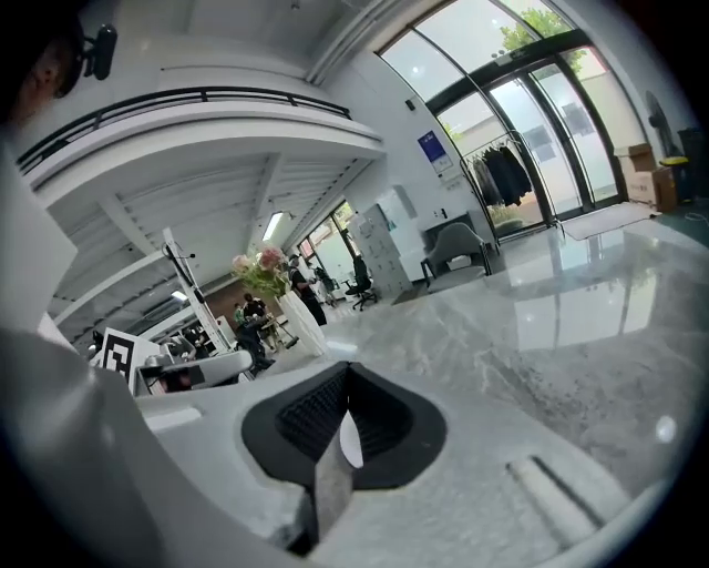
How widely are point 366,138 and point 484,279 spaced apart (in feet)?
10.07

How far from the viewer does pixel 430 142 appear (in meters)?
2.08

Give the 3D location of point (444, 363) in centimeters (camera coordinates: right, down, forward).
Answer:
(15.7, 13.7, 24.6)

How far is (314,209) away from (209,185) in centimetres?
296.0

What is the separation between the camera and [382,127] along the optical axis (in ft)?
7.84

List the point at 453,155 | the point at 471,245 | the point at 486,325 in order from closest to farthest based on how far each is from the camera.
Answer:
the point at 486,325, the point at 471,245, the point at 453,155

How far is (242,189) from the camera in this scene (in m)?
2.14

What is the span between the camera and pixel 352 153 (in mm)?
2262

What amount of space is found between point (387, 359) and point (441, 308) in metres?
0.20

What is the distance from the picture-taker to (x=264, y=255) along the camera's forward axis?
16.83 inches

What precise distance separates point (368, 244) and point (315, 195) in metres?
1.86

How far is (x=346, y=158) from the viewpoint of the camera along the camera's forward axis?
9.215ft

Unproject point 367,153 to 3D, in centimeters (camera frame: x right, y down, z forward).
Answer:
(26.4, -215.7, 242.0)

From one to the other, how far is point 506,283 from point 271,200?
365.8cm

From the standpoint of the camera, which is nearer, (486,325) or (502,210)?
(486,325)

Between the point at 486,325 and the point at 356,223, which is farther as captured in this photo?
the point at 356,223

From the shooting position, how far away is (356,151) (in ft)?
7.32

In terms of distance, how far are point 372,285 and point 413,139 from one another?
3030 millimetres

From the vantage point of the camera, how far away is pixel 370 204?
131.23 inches

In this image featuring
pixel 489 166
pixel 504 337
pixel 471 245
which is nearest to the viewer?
pixel 504 337

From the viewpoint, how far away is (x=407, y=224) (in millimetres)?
2606

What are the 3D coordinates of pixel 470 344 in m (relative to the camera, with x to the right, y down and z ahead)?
(0.208, 0.110, 0.249)
